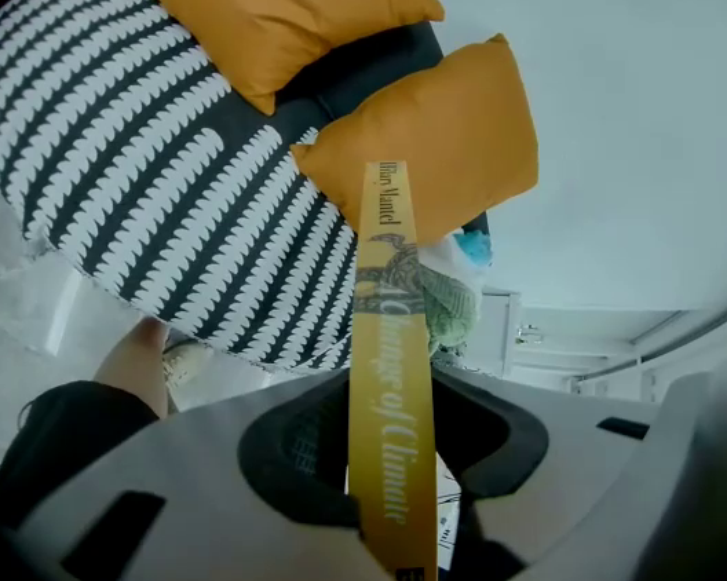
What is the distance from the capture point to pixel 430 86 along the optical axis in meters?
0.236

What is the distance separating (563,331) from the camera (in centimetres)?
134.5

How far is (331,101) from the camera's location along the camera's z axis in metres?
0.350

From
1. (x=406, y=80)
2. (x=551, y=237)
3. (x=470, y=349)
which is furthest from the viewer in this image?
(x=470, y=349)

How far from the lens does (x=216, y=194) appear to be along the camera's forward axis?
240mm

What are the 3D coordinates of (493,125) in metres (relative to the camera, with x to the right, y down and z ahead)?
(0.232, -0.298, 0.262)

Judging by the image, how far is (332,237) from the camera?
16.16 inches

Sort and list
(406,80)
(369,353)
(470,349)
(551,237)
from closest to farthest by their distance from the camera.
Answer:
(369,353) < (406,80) < (551,237) < (470,349)

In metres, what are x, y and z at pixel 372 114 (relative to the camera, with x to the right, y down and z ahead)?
(0.008, -0.300, 0.283)

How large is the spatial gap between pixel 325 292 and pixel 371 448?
34.6 centimetres

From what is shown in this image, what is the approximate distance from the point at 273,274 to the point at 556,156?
2.255 ft

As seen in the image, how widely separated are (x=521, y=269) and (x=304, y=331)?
0.899 metres

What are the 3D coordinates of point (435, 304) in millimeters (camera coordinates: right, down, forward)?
(208, 44, 576)

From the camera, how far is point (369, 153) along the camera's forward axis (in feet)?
1.004

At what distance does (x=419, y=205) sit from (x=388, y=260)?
0.317 metres

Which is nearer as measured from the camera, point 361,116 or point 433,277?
point 361,116

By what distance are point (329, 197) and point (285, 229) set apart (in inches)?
4.19

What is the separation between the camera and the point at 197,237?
9.24 inches

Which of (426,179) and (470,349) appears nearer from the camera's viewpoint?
(426,179)

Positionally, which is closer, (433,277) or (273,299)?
(273,299)

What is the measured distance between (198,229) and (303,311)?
21.8cm

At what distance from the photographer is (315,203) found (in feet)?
1.207

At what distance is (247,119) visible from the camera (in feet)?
0.786
